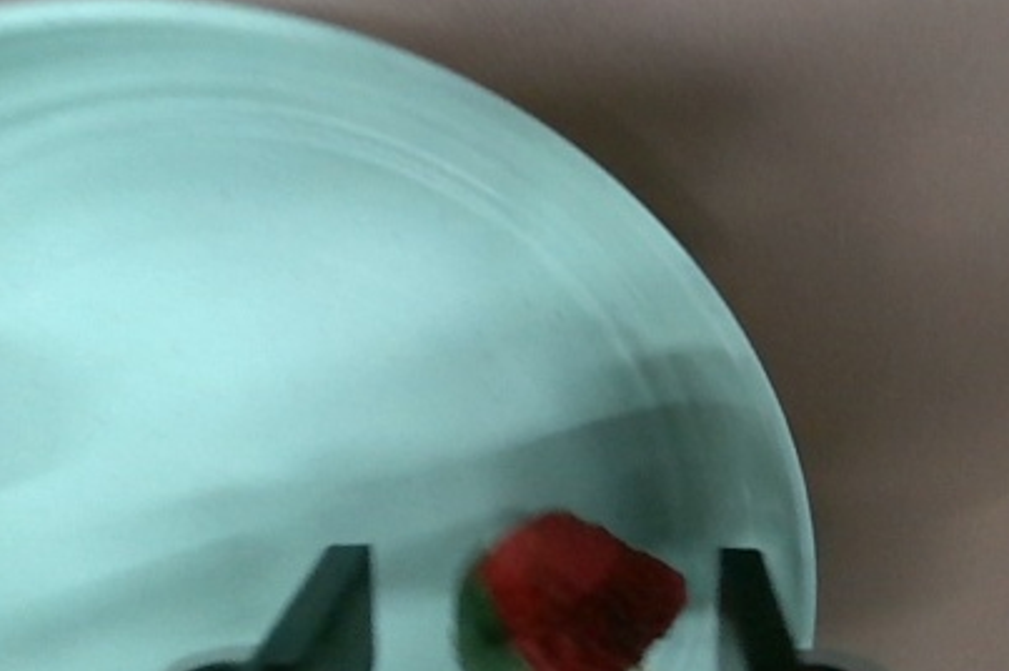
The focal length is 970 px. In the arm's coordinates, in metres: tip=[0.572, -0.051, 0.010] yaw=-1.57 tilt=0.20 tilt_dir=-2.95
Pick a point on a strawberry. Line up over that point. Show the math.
Strawberry: at (567, 617)
Where the gripper would land: (542, 595)
Gap right in the image ~ 0.005 m
Gap up in the image ~ 0.003 m
Image right, in the arm's axes = (cos(yaw), sin(yaw)) = (cos(-1.57), sin(-1.57)) = (0.001, -1.000)
Image up, in the arm's axes = (-sin(yaw), cos(yaw)) = (1.000, 0.001)
Move = gap right * image right + gap up * image up = 0.005 * (0.001, -1.000) + 0.003 * (1.000, 0.001) = (0.003, -0.005) m
Target = tip + move = (0.572, -0.051) + (0.003, -0.005) = (0.575, -0.056) m
Length of the move = sqrt(0.003**2 + (-0.005)**2) = 0.006 m
Lined up to begin with (within 0.02 m)? 0.006 < 0.02, so yes
